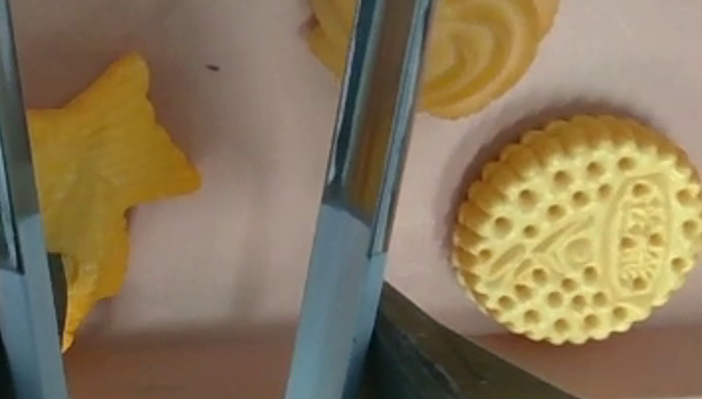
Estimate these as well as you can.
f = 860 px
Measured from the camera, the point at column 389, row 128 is 9.0 cm away.
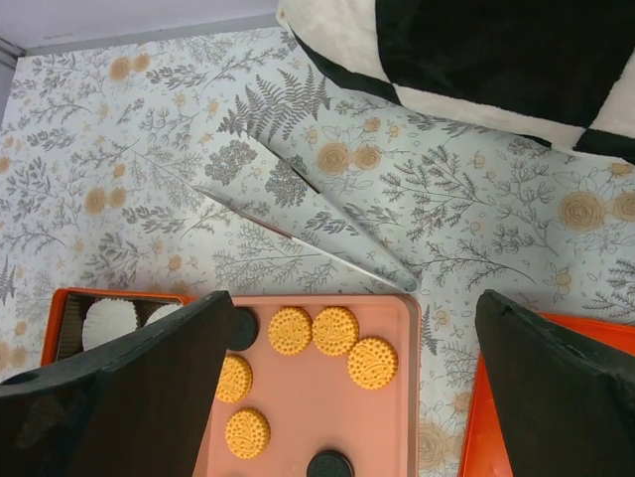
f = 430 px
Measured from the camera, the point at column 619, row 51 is 21.4 cm away.
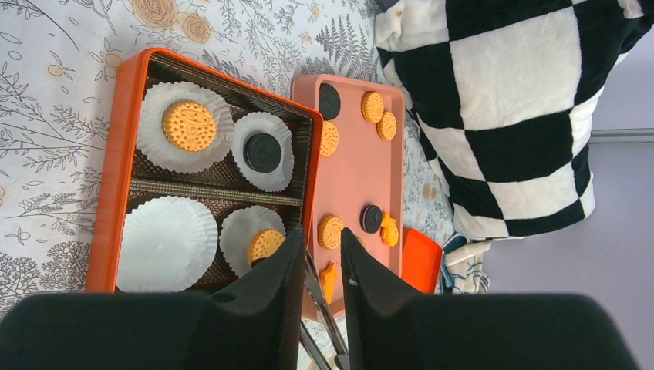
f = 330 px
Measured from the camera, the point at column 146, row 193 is 29.3 cm away.
